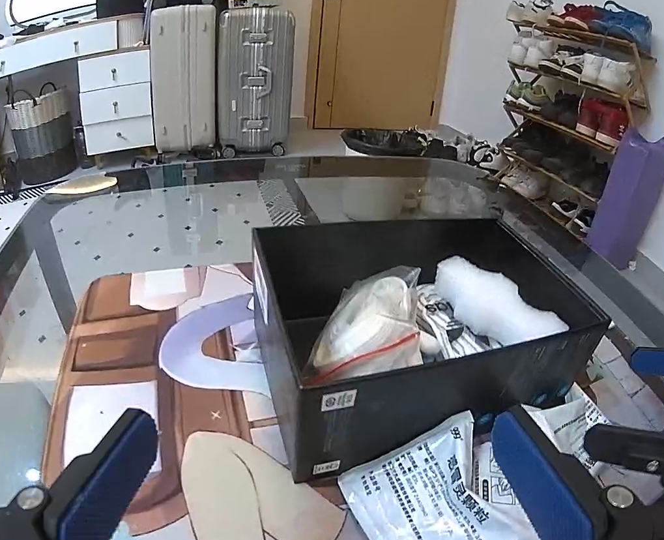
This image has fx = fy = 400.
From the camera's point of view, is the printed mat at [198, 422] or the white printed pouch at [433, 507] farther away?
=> The printed mat is further.
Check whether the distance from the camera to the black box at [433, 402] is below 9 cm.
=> no
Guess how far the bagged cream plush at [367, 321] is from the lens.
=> 18.7 cm or so.
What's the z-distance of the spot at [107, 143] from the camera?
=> About 160.0 cm.
